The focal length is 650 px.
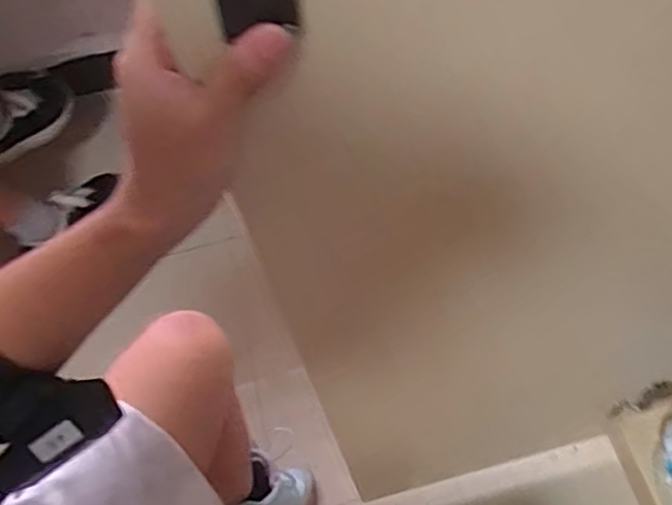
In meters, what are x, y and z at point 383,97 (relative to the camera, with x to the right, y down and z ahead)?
(0.037, -0.116, 0.485)

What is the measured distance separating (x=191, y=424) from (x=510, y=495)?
62.9cm

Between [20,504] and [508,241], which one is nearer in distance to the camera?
[20,504]

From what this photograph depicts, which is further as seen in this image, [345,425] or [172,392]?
[345,425]

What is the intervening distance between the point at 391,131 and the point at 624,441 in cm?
67.1

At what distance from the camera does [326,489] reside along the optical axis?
1.098 meters

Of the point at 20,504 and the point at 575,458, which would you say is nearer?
the point at 20,504

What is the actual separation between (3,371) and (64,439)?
4.7 cm

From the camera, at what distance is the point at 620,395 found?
89.2cm

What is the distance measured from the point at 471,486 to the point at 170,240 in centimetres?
80.4

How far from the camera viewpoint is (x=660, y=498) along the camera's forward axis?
0.882m

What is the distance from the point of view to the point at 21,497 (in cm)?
52.3

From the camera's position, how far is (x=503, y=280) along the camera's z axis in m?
0.733

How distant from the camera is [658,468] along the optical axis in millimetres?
909

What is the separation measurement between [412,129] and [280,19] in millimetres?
228

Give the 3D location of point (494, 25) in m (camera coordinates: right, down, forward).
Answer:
(0.109, -0.156, 0.437)

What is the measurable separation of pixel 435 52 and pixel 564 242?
33.8 cm

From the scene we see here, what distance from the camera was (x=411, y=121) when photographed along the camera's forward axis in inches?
19.75

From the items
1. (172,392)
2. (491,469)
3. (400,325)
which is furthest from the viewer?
(491,469)

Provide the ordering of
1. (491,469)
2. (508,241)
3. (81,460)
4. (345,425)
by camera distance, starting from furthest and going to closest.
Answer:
(491,469)
(345,425)
(508,241)
(81,460)

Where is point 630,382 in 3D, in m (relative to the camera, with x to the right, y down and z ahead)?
(0.422, 0.185, 0.886)

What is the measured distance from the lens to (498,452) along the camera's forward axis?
0.969m

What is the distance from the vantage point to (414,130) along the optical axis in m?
0.510
